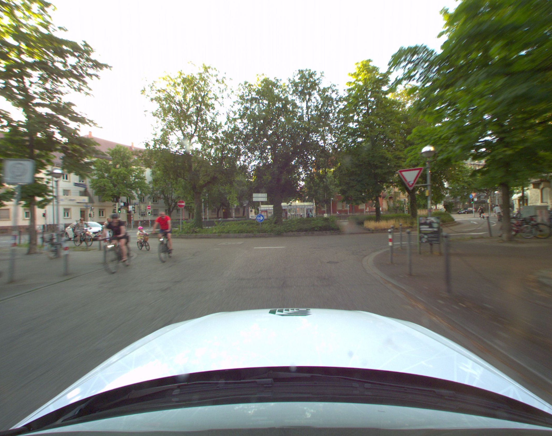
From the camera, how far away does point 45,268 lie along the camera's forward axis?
328 inches

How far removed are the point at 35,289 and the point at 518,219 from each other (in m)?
18.3

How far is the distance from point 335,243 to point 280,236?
601 centimetres

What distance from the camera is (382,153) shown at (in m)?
17.9

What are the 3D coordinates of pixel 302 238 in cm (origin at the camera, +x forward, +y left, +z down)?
(1517, -159, 121)

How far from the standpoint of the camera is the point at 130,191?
47.5 metres

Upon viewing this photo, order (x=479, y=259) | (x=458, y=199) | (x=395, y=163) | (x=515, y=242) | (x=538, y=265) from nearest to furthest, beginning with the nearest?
(x=538, y=265) → (x=479, y=259) → (x=515, y=242) → (x=395, y=163) → (x=458, y=199)

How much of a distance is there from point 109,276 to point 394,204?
72579 millimetres

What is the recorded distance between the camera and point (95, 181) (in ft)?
142

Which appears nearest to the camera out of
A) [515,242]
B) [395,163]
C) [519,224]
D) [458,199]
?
[515,242]

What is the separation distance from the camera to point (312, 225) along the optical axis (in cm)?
1838

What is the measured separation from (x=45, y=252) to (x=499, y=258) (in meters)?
17.8

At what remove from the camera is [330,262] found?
751 cm

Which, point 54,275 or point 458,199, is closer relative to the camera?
point 54,275

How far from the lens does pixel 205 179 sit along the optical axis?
17501 mm

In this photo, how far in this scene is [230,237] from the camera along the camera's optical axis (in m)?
18.0

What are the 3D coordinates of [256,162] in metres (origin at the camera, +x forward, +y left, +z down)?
(21.52, 1.60, -4.69)

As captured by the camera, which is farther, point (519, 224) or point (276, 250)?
point (519, 224)

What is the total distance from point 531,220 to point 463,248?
219 inches

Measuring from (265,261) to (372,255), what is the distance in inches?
144

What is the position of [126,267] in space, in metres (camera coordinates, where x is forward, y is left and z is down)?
(8.20, 4.69, 1.53)

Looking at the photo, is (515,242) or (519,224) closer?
(515,242)

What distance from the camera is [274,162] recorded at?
20.4 meters
